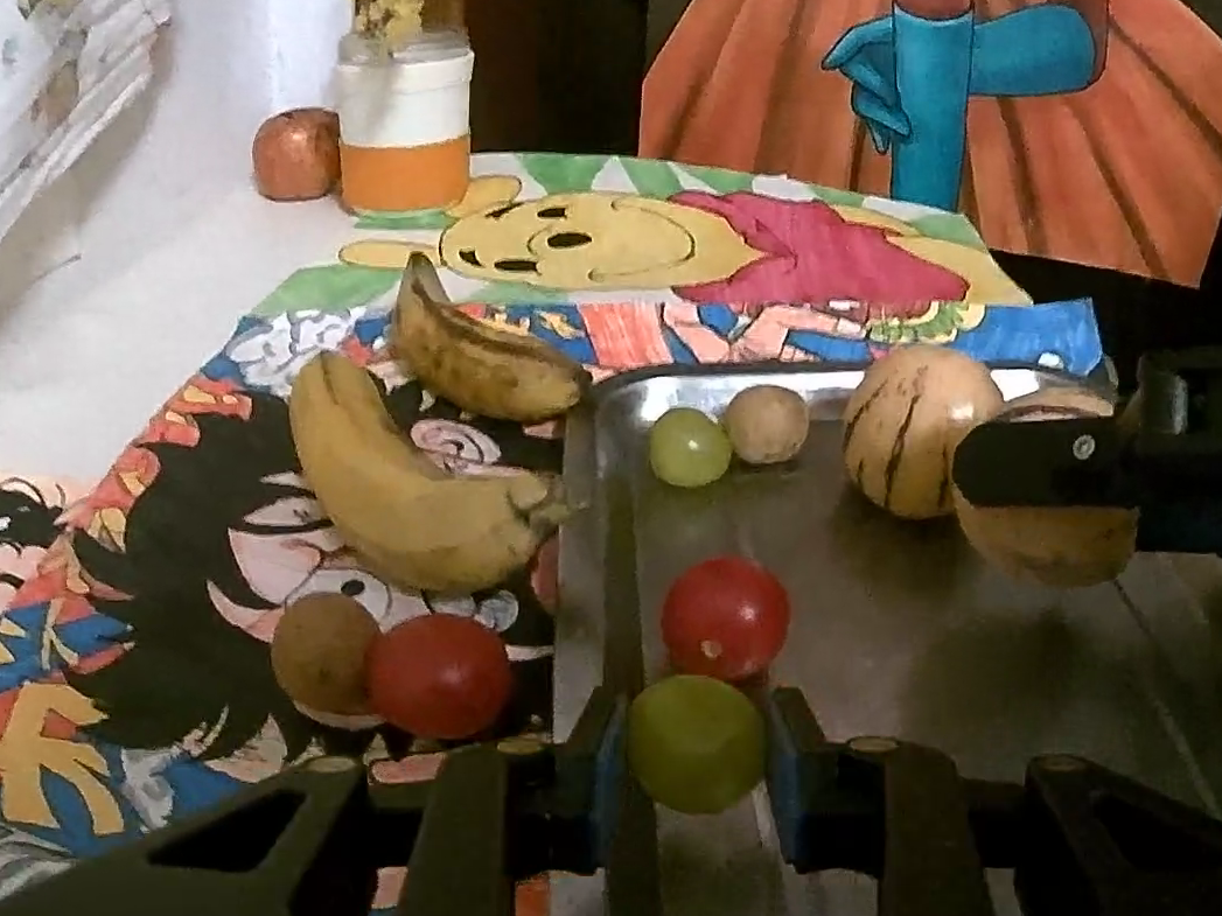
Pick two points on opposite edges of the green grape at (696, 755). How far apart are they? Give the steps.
Physical size ≈ 2.3 cm
Edge pixels: (696, 676), (696, 815)
Size in pixels = 815 - 676 = 139 px
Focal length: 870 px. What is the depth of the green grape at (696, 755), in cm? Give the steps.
Depth = focal length * physical size / size in pixels = 870 * 2.3 / 139 = 14.4 cm
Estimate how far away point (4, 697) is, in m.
0.167
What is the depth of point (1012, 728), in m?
0.200
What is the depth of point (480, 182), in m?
0.512
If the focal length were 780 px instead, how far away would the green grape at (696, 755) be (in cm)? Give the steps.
Depth = focal length * physical size / size in pixels = 780 * 2.3 / 139 = 12.9 cm
